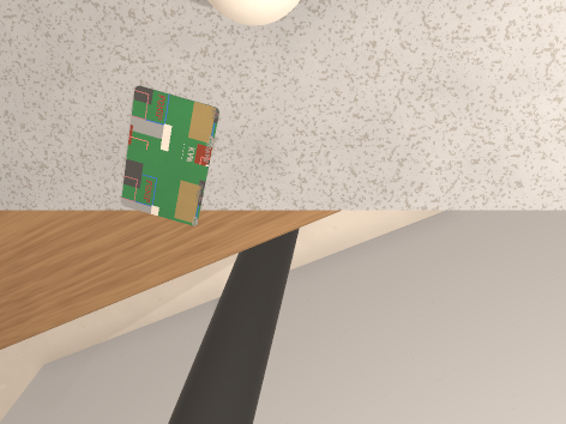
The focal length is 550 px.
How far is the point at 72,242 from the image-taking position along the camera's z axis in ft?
1.315

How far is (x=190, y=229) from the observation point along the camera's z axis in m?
0.382

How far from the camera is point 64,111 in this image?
1.161ft

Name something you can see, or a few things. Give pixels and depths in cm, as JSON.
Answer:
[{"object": "card", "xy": [168, 155], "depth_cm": 35.6}]

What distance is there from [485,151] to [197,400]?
16.22 inches

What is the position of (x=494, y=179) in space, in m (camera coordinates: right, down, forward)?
(0.129, -0.020, 0.334)

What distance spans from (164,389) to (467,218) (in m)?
0.627

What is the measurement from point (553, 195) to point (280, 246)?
1.957ft

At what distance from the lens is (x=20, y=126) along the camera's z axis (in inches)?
14.28

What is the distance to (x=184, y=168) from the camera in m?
0.359

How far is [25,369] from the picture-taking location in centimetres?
140.4

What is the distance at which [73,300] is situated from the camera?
16.72 inches

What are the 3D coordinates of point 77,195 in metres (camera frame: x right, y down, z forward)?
(-0.141, -0.011, 0.380)

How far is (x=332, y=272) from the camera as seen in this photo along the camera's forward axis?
1065 mm
